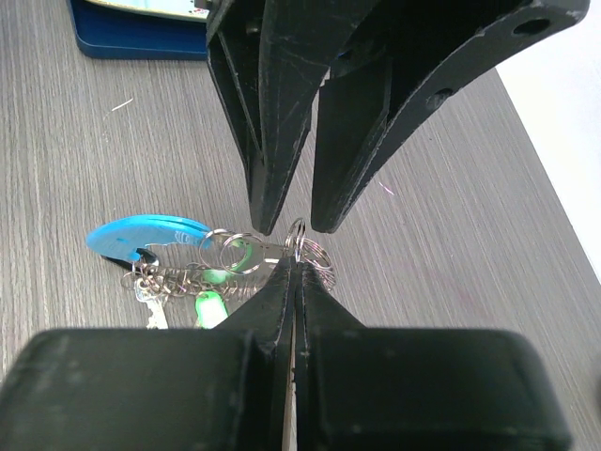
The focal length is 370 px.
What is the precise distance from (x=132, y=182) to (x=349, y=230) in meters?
0.22

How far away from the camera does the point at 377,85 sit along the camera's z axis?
121mm

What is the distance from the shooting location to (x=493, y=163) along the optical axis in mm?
531

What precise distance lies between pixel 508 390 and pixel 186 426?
2.7 centimetres

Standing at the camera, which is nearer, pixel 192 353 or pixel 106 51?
pixel 192 353

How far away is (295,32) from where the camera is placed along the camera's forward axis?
0.273ft

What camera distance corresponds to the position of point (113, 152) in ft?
1.07

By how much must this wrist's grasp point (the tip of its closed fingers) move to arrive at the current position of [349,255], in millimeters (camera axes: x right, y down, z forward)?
(52, 13, 232)

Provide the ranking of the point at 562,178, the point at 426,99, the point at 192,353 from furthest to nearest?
the point at 562,178 → the point at 426,99 → the point at 192,353

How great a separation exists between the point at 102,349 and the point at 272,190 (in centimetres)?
10.5

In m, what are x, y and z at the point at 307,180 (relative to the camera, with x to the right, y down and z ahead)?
(0.006, -0.047, 0.394)

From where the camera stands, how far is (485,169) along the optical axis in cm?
52.0

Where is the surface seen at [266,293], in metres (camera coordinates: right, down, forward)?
(-0.010, 0.019, 0.104)

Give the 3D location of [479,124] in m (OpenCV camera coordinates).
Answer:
(0.269, -0.152, 0.553)

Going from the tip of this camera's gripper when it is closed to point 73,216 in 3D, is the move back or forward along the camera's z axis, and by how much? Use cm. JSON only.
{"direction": "forward", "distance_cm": 14.5}

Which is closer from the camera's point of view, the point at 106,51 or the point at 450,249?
the point at 106,51

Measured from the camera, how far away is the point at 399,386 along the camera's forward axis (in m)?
0.03

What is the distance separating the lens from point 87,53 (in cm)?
34.4

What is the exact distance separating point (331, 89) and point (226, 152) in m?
0.23

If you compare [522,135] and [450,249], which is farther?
[522,135]

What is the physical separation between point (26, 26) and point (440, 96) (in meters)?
0.40

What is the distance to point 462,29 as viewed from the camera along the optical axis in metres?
0.09

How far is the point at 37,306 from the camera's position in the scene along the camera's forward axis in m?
0.26

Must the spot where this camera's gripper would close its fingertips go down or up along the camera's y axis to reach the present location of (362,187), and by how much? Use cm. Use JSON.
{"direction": "up", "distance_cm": 3.3}

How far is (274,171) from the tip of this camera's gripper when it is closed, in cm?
4.3

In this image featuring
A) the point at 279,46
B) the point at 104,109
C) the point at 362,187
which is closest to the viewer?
the point at 279,46

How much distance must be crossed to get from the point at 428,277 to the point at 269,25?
0.38 m
